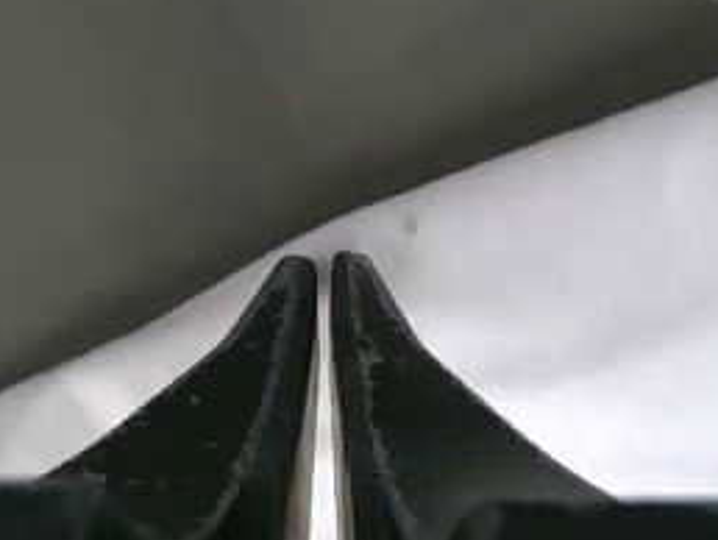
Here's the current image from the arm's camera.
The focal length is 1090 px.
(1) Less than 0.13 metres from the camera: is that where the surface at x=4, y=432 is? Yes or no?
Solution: No
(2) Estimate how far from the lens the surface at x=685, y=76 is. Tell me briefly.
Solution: 0.151 metres from the camera.
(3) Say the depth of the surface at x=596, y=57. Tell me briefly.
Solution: Looks like 0.150 metres.
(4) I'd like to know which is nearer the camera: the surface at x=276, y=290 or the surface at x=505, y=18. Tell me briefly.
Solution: The surface at x=276, y=290 is closer.
